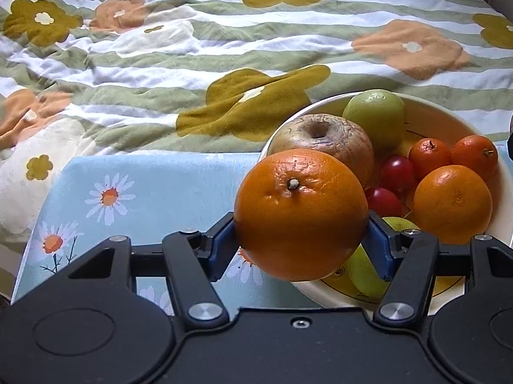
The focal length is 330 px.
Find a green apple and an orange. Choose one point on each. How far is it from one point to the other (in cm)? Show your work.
Green apple: pixel (377, 111), depth ≈ 25.2 cm
Orange: pixel (300, 207), depth ≈ 11.7 cm
Gap in the image plane ≈ 7.8 cm
Depth gap = 25.2 - 11.7 = 13.5 cm
Distance = sqrt(gap in the image plane^2 + depth gap^2) = sqrt(7.8^2 + 13.5^2) = 15.6 cm
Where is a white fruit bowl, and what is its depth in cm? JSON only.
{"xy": [426, 119], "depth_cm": 28.0}
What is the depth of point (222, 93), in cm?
65.2
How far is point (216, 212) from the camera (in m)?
0.250
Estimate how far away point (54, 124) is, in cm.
58.3
